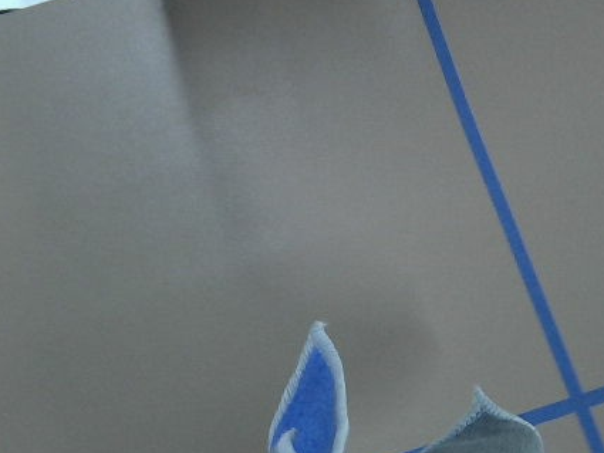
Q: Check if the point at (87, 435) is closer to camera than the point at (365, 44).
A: Yes
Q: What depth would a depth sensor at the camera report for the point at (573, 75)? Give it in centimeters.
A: 50.0
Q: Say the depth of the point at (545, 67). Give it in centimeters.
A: 50.1
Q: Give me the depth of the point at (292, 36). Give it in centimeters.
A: 50.0
